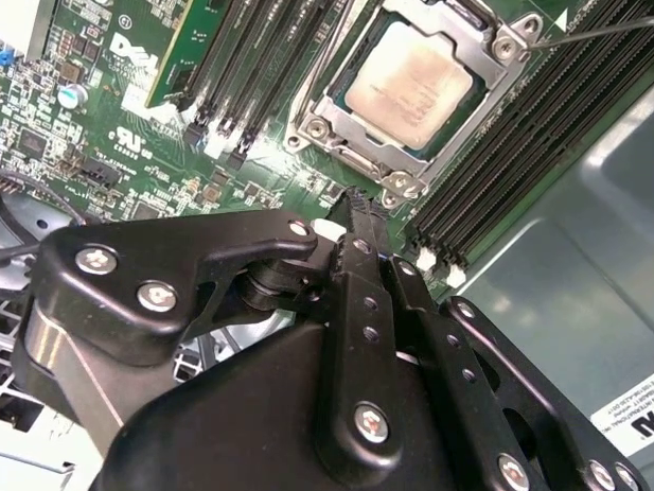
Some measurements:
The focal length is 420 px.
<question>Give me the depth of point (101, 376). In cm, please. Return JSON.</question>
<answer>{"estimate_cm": 6.3}</answer>
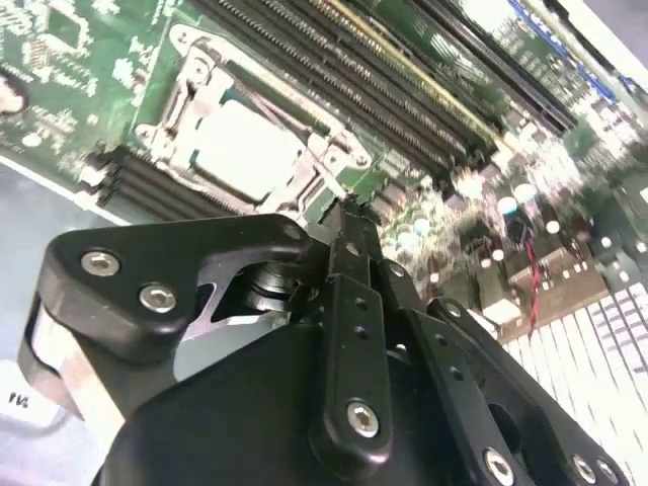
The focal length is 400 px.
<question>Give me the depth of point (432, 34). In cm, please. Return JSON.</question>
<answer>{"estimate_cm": 15.0}</answer>
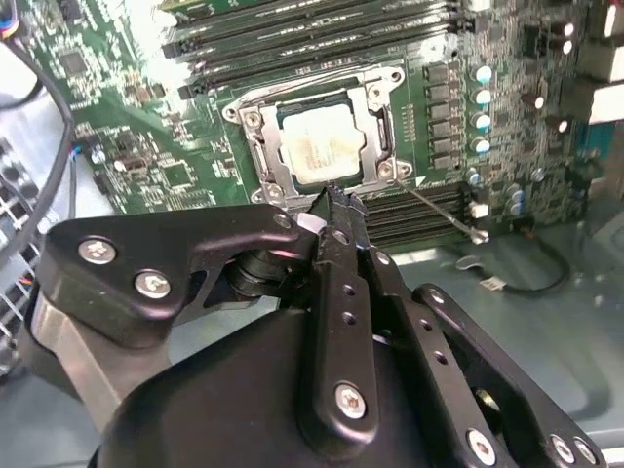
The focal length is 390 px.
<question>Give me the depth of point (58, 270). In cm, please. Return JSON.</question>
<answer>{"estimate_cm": 6.4}</answer>
